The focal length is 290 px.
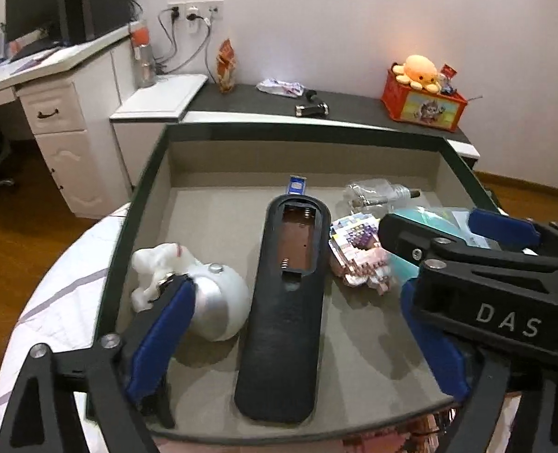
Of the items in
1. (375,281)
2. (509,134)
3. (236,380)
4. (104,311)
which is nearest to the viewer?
(104,311)

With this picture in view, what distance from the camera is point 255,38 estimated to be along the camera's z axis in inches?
39.21

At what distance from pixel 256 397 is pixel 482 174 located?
73.71 inches

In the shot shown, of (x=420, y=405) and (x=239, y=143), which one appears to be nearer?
(x=420, y=405)

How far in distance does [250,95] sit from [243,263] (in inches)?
40.21

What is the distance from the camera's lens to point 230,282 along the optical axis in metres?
0.151

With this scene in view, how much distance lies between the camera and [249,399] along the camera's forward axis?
0.136m

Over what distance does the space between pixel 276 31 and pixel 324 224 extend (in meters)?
1.113

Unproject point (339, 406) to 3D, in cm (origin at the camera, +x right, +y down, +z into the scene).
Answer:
(3.4, 11.0, 14.5)

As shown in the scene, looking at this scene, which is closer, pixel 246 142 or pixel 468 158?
pixel 246 142

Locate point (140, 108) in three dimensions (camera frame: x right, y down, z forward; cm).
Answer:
(-52.9, -43.0, 91.7)

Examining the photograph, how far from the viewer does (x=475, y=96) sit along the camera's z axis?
108.2 cm

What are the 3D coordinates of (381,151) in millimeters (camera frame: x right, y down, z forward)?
(101, -74, 262)

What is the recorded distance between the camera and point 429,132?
1.005 m

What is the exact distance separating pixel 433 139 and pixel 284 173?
16.0 centimetres

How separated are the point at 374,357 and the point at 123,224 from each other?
17.9 centimetres

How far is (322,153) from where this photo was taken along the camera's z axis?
260 mm

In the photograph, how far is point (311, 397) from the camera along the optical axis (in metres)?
0.140

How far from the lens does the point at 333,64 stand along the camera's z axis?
1069mm

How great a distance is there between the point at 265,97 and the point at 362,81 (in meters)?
0.456

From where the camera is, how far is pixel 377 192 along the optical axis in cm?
23.2

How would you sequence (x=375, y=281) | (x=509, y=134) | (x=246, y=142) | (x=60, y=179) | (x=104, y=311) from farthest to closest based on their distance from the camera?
(x=509, y=134) → (x=60, y=179) → (x=246, y=142) → (x=375, y=281) → (x=104, y=311)
